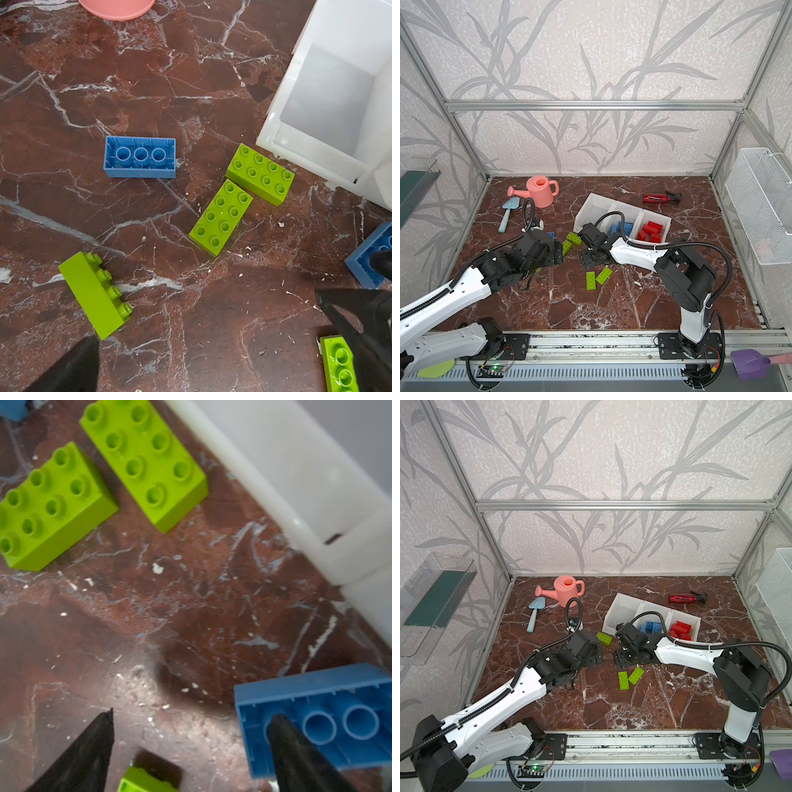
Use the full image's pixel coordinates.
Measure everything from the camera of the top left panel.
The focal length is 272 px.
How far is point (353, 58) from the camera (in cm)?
33.8
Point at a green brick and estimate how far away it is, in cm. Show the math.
Location: (96, 293)
Edges: (75, 254), (119, 327)
Span in the image = √((119 − 75)² + (327 − 254)²) = 85 px
True span ≈ 6.4 cm
Depth = focal length × true span ÷ span in the image = 272 × 6.4 ÷ 85 = 20.5 cm
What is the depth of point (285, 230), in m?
0.281
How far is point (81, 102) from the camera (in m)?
0.282
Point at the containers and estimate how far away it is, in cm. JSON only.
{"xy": [364, 30], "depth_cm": 30.5}
